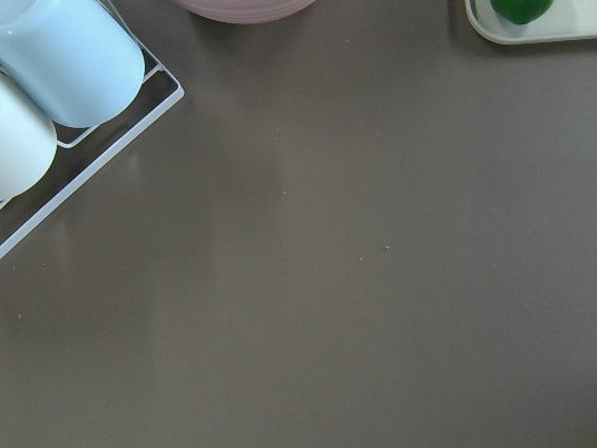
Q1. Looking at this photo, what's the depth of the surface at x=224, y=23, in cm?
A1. ~42.5 centimetres

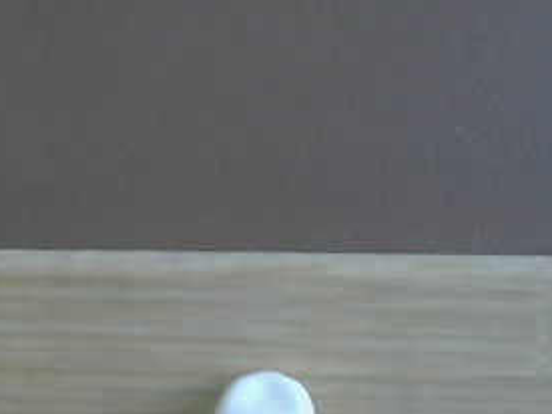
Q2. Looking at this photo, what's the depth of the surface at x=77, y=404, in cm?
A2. ~16.1 centimetres

